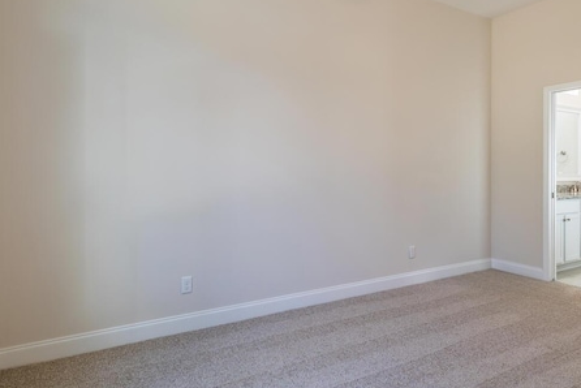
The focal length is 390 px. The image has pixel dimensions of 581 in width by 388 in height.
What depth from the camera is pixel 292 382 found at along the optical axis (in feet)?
7.43

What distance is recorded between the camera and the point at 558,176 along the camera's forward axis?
5380mm

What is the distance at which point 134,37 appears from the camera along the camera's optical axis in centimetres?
267

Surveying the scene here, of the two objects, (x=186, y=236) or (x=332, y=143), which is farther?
(x=332, y=143)

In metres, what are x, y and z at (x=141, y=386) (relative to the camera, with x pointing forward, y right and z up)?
(2.29, -0.80, -1.04)

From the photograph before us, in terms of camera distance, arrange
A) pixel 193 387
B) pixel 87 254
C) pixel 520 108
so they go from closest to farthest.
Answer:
pixel 193 387 → pixel 87 254 → pixel 520 108

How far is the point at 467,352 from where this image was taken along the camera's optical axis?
2.52 m

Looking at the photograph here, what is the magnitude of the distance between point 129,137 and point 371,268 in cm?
240

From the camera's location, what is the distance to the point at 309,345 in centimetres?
270

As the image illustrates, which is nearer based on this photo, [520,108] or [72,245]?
[72,245]

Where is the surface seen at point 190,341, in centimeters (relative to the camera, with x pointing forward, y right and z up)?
(282, -67, -100)

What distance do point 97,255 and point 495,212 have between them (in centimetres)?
408

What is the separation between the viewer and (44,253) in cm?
256

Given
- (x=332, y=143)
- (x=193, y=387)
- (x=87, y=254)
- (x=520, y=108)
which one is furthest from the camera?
(x=520, y=108)

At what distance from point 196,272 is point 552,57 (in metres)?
4.04

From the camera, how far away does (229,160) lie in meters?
3.03

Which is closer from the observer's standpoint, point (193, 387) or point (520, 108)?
point (193, 387)

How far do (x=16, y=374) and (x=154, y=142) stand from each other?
1545mm

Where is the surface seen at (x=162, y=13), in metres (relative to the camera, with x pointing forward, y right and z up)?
(2.74, -0.89, 1.27)

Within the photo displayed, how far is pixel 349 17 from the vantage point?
11.4 ft

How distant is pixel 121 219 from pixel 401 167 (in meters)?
2.55

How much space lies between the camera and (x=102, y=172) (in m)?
2.65

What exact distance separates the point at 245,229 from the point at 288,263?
496mm
